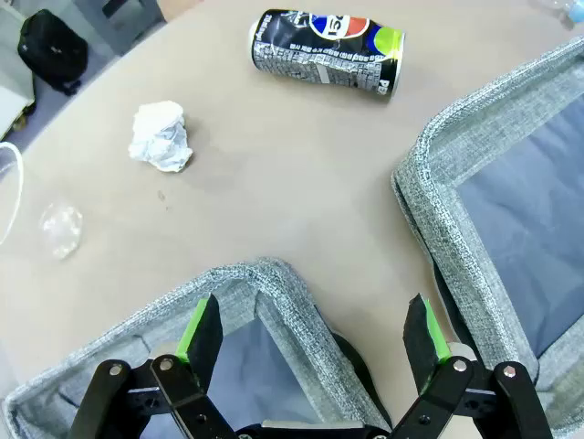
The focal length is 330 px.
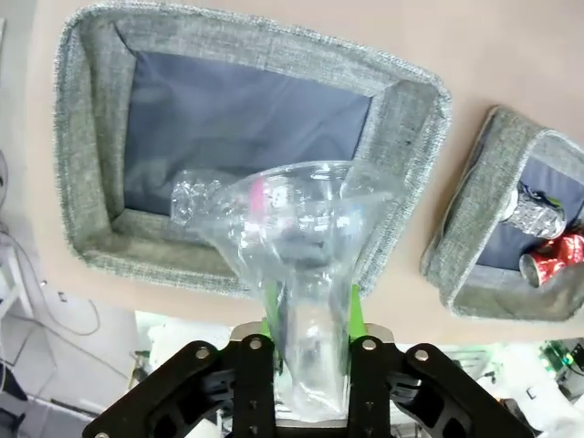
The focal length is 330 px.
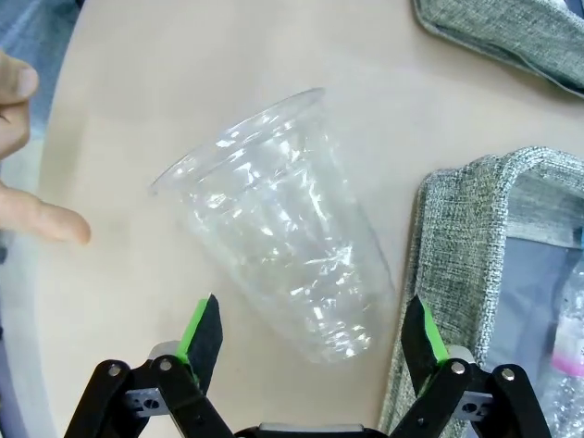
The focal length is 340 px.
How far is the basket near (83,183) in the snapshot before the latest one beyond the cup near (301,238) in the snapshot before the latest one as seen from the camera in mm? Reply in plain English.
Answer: The basket near (83,183) in the snapshot before the latest one is farther by 97 millimetres.
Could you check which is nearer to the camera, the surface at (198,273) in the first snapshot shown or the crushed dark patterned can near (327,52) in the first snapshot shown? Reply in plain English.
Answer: The crushed dark patterned can near (327,52) in the first snapshot shown is nearer the lens.
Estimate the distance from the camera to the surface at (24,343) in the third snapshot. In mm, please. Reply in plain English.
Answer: Its depth is about 193 millimetres.
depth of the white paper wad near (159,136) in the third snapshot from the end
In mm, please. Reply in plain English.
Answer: About 229 millimetres from the camera.
